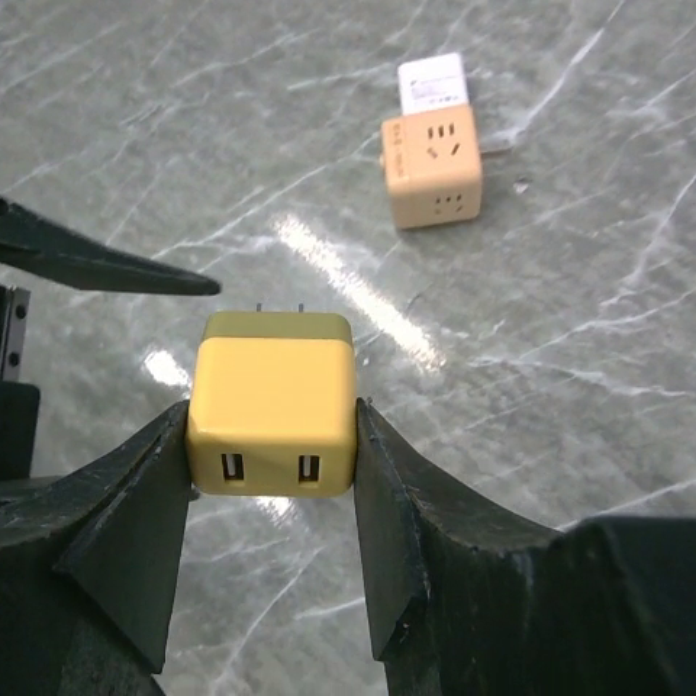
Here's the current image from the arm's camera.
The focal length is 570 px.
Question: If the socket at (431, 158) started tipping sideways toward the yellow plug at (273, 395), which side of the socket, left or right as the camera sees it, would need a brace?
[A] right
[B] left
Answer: B

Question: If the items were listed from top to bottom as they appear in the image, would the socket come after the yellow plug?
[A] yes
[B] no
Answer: B

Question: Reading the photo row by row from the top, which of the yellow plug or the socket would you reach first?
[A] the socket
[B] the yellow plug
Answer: A

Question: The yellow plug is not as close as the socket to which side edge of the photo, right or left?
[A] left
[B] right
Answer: B

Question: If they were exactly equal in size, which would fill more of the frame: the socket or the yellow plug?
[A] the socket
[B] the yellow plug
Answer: B

